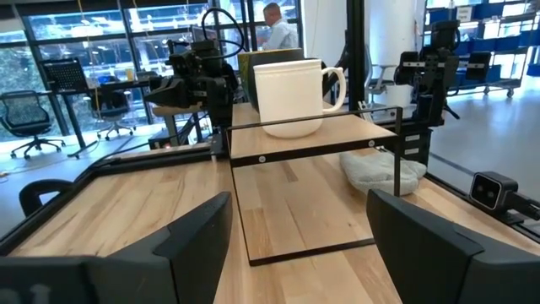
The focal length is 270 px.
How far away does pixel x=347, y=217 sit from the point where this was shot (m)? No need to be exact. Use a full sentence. Relative to the camera, pixel x=347, y=217 sits at a depth of 0.4 meters.
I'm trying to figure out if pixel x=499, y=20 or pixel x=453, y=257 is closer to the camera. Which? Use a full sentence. For pixel x=499, y=20 versus pixel x=453, y=257, closer to the camera is pixel x=453, y=257.
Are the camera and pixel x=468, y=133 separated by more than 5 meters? no
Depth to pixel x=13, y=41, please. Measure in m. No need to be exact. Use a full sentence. The image puts pixel x=13, y=41 at a depth of 3.5 meters.
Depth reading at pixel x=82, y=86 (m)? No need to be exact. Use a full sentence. In camera coordinates, pixel x=82, y=86 has a depth of 3.4 meters.
